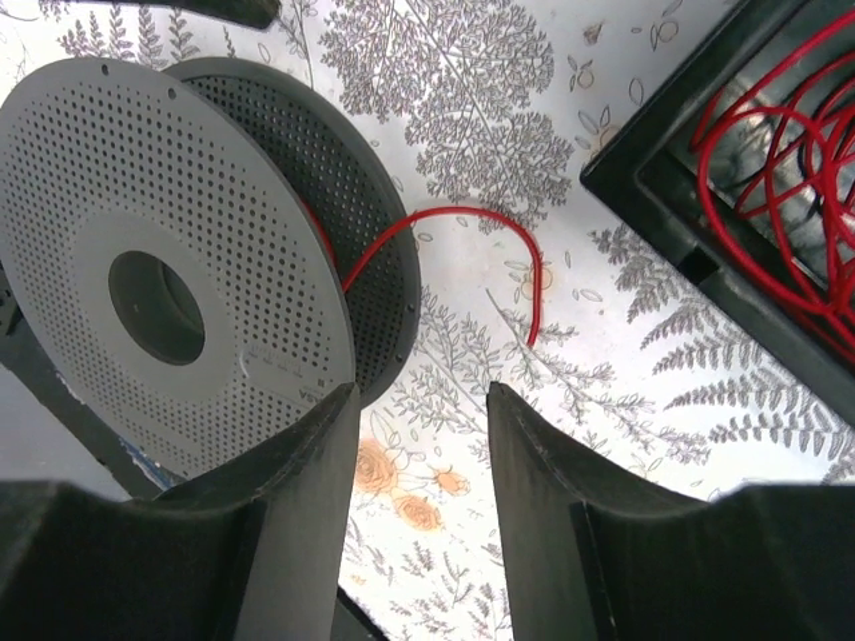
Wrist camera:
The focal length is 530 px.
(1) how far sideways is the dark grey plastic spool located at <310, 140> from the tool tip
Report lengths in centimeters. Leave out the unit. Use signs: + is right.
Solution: -5.2
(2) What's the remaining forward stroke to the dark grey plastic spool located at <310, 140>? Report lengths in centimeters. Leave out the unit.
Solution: 13.2
